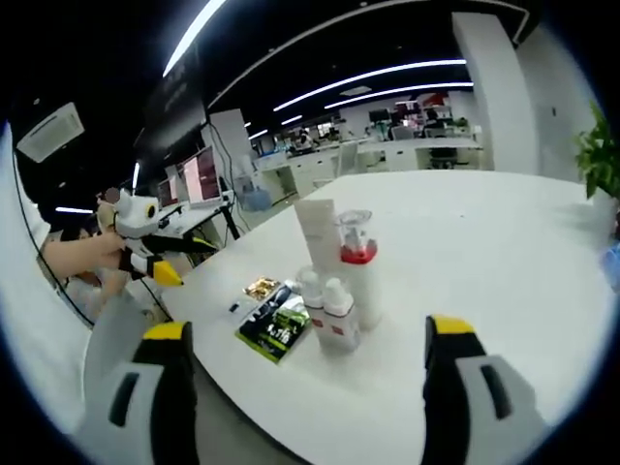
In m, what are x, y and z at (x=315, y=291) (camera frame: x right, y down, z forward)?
(0.008, 0.066, 0.217)

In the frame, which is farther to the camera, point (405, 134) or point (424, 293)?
point (405, 134)

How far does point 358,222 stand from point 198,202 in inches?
33.94

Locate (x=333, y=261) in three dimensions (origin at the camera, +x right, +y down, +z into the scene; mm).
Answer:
(32, 37, 247)

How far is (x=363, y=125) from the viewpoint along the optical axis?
4846mm

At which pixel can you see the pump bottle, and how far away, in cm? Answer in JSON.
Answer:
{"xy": [359, 274], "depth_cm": 21.9}

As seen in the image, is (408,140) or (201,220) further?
(408,140)

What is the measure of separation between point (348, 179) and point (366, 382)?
1057mm

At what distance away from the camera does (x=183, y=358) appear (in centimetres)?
6.3

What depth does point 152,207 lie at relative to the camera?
0.26 m

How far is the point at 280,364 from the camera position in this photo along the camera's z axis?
0.784 feet

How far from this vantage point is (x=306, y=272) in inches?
8.94

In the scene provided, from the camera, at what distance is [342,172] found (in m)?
1.96

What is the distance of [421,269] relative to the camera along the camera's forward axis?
0.33 meters

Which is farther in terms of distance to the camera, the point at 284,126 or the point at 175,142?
the point at 284,126

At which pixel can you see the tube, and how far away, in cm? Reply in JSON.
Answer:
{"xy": [315, 235], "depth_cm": 24.9}

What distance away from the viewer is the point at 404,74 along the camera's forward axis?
366.0cm

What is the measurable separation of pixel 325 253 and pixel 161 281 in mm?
224

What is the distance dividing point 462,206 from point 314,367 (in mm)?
577
